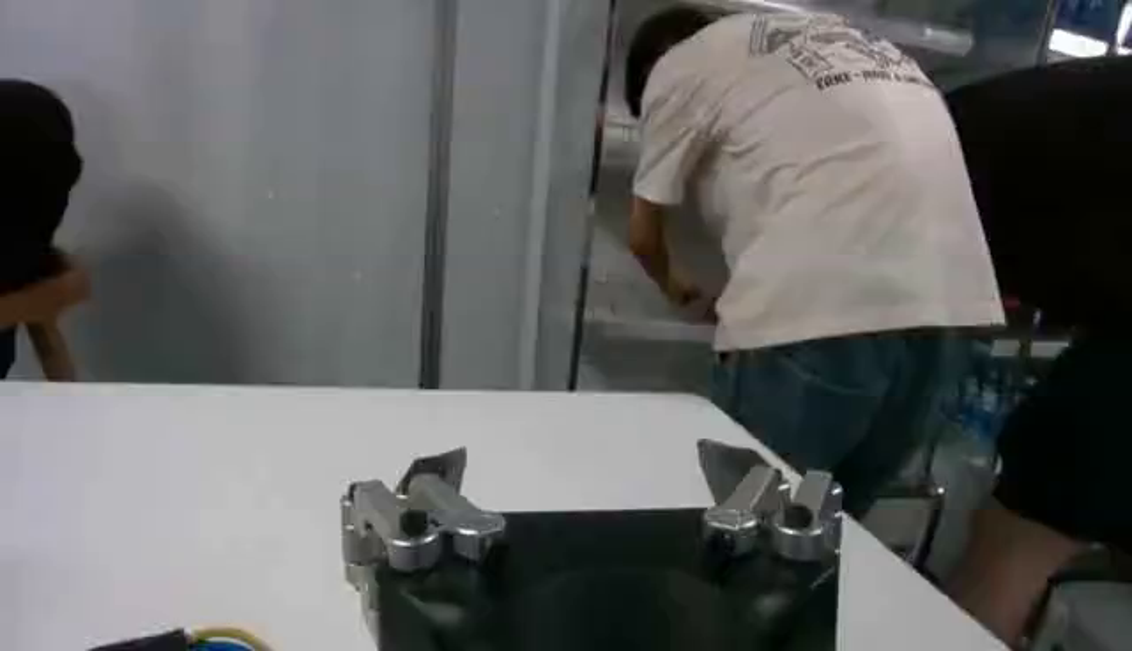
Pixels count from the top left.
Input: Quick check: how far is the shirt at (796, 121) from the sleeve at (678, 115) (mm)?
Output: Close to 211 mm.
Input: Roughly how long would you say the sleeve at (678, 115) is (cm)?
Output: Somewhere around 19.2 cm.
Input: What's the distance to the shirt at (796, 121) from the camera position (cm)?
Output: I'd estimate 72.7 cm.
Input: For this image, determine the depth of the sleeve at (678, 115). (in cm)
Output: 88.7 cm or so.
